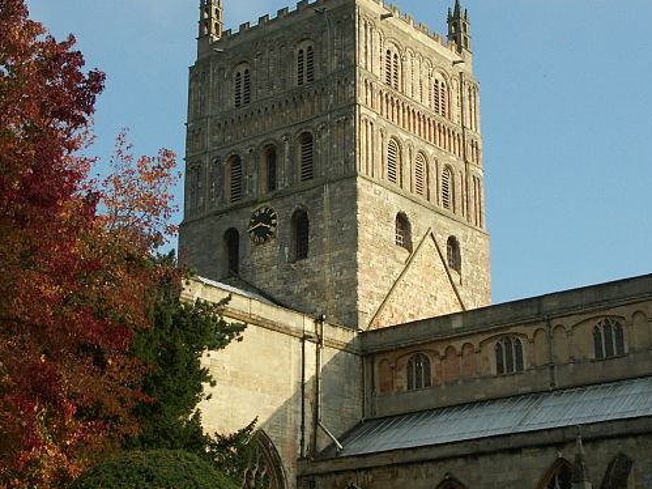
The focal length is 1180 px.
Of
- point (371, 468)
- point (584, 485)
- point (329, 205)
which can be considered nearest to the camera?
point (584, 485)

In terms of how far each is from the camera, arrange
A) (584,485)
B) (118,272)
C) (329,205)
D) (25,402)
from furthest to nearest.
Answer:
(329,205)
(584,485)
(118,272)
(25,402)

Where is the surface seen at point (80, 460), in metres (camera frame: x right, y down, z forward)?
(-3.57, 3.14, 17.22)

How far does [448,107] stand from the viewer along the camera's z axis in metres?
49.2

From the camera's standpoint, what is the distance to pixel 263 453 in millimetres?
34902

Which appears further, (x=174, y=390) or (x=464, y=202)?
(x=464, y=202)

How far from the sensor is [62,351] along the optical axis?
16172 millimetres

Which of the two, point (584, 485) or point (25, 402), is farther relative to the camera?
point (584, 485)

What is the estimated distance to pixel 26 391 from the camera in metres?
15.3

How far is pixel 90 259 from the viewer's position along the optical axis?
55.5 feet

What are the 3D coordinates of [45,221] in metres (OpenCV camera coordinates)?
(-3.63, -0.29, 15.36)

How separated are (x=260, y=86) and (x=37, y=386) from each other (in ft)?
110

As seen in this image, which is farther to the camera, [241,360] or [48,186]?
[241,360]

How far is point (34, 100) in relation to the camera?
16.3m

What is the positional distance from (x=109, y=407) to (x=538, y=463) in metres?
15.9

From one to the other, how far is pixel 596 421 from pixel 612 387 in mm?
3491

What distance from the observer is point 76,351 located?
17.7 meters

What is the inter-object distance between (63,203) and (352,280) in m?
24.9

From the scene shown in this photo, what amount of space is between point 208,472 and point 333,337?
25.2m

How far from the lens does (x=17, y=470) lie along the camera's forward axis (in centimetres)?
1612

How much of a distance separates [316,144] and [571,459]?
18.8m

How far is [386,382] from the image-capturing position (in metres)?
39.3

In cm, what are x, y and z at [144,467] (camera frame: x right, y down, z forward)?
(-202, 248, 1318)
